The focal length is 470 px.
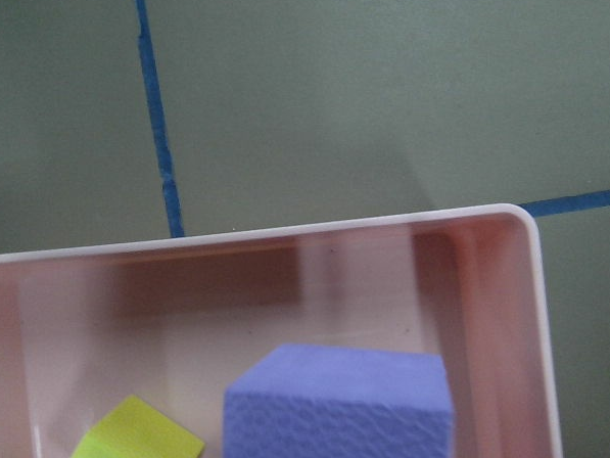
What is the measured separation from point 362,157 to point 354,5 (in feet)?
0.344

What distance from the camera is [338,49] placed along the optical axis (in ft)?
1.063

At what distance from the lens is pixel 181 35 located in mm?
331

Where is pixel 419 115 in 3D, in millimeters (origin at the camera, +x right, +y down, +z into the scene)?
(77, -77, 320)

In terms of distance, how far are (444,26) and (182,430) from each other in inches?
12.82

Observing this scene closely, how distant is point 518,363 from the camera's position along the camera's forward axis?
0.234 m

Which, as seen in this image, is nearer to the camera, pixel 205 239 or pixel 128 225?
pixel 205 239

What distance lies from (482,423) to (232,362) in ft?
0.548

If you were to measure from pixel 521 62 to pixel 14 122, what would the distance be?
356mm

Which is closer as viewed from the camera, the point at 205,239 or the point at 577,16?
the point at 205,239

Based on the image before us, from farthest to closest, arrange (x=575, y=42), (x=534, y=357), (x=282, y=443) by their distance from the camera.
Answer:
(x=575, y=42) > (x=534, y=357) > (x=282, y=443)

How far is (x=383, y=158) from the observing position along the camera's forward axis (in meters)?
0.320

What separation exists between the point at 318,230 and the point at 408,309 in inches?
4.97

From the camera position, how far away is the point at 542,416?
8.45 inches

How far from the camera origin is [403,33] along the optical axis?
0.321 m

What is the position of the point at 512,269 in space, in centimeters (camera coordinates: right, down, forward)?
(10.1, 2.0, 23.0)

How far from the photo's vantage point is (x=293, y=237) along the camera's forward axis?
23.1 centimetres

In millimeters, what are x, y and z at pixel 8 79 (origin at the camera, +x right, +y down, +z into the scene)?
(-215, -109, 339)

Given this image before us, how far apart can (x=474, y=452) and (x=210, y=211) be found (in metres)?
0.237

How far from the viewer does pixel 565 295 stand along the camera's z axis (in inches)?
12.25

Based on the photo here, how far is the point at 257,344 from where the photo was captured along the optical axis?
12.62 inches

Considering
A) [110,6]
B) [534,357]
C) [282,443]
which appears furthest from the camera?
[110,6]
